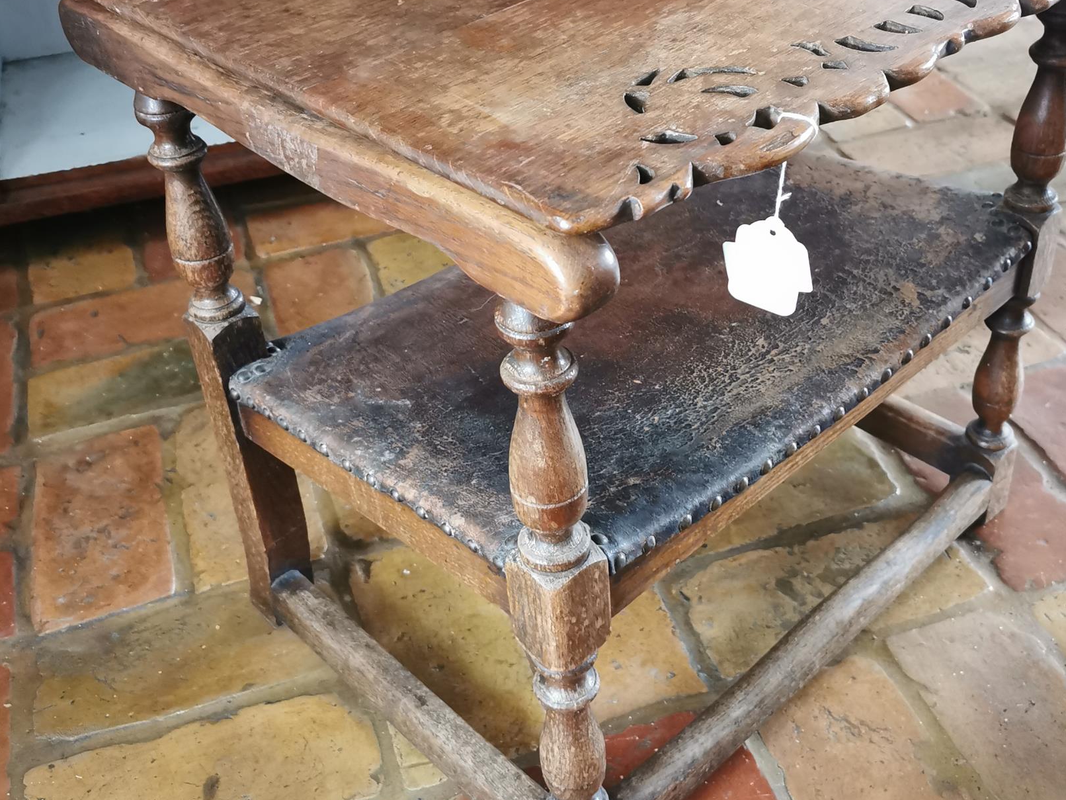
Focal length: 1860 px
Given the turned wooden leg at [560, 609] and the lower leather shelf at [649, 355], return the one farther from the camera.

The lower leather shelf is the more distant one.

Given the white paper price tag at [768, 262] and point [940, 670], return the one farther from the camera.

Point [940, 670] is the more distant one.

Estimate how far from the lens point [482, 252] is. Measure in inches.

Roughly 36.4 in.

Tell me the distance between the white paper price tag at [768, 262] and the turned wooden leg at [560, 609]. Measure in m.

~0.227 m

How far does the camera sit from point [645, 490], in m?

About 1.085 m.

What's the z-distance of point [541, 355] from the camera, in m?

0.955 m.

